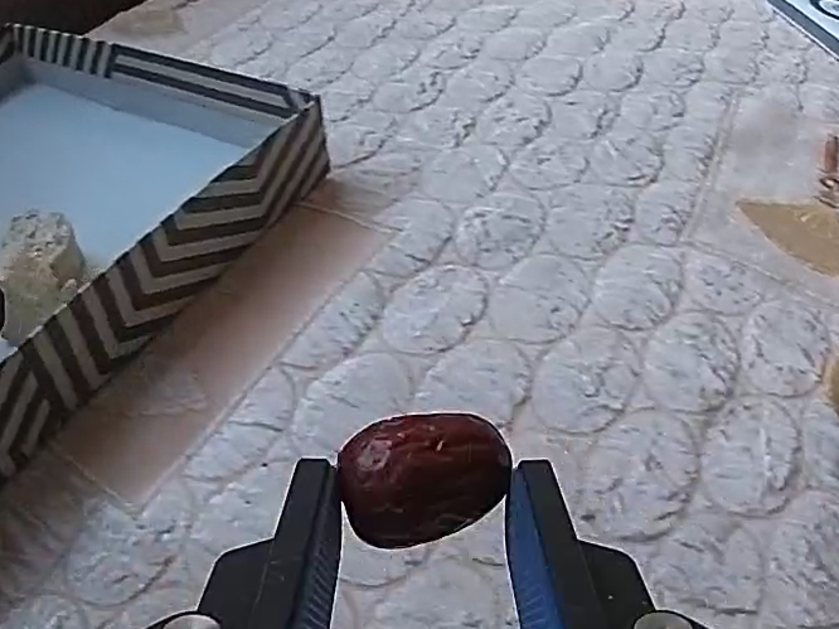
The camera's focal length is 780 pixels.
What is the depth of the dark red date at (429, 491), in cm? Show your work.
True span ≈ 2.0 cm
Edge pixels: (410, 415), (441, 539)
Span in pixels = √((441 − 410)² + (539 − 415)²) = 128 px
Depth = focal length × true span ÷ span in pixels = 780 × 2.0 ÷ 128 = 12.2 cm
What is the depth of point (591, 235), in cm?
27.7
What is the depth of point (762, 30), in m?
0.406
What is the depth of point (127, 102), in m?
0.350
